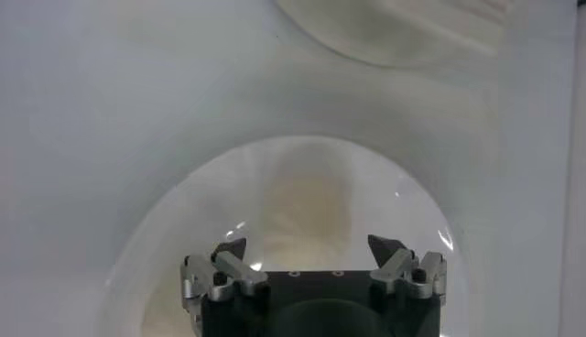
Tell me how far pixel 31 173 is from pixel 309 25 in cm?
25.2

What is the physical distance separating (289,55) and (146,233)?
19.2 centimetres

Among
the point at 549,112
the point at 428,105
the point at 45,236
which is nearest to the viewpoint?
the point at 45,236

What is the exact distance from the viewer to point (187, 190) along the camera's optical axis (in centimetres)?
24.0

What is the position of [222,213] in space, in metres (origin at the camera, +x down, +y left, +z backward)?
(0.032, 0.059, -0.246)

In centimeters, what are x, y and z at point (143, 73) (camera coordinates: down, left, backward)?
(-8.0, 12.2, -24.0)

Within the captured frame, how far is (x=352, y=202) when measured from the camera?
27.3 centimetres

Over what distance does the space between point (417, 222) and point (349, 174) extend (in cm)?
8.6

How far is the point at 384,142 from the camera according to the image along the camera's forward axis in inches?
11.52

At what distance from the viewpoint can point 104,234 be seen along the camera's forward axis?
22.7cm

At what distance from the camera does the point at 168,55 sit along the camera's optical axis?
245 mm

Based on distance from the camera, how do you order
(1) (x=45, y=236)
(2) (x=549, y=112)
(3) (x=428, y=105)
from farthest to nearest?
(2) (x=549, y=112) → (3) (x=428, y=105) → (1) (x=45, y=236)

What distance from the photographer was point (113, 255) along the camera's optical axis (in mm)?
228

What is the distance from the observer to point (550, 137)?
0.35 meters

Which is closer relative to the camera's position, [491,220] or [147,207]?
[147,207]

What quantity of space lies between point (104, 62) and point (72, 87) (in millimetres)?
30

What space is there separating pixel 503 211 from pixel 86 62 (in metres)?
0.42

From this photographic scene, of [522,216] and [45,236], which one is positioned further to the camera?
[522,216]

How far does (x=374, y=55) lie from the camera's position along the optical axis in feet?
0.95

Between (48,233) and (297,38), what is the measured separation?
9.95 inches

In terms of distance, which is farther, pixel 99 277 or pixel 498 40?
pixel 498 40

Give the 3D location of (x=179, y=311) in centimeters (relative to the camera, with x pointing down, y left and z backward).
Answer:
(10.8, 9.1, -23.6)

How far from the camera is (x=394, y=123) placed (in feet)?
0.97
